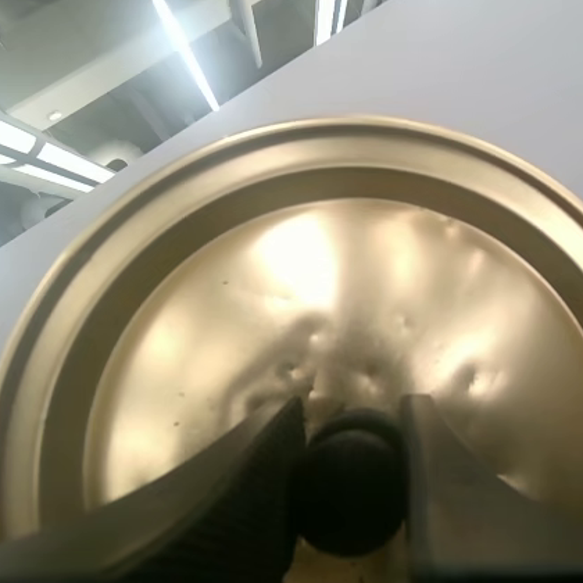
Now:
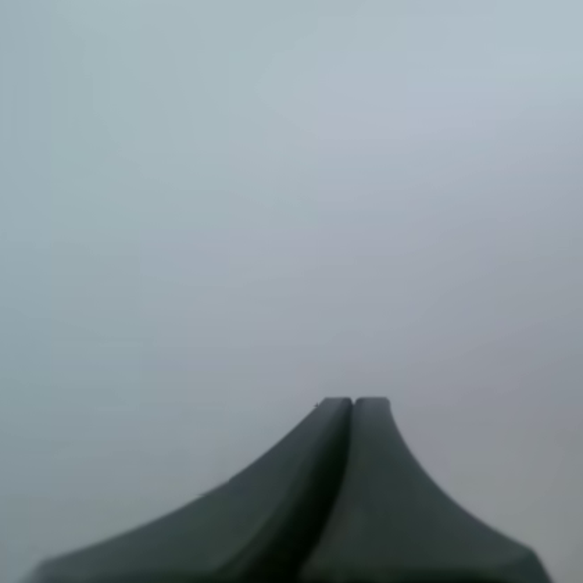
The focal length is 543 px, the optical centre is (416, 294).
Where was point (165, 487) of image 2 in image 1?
out of view
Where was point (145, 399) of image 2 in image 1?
out of view
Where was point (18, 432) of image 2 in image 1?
out of view
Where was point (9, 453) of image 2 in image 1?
out of view
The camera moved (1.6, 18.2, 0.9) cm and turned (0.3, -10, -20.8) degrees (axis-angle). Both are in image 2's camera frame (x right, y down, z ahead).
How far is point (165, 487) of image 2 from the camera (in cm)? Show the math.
In image 1: out of view, so can't triangulate
Depth by eye ~ 48.5 cm
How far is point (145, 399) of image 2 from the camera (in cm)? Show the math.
In image 1: out of view, so can't triangulate
Depth by eye ~ 47.4 cm
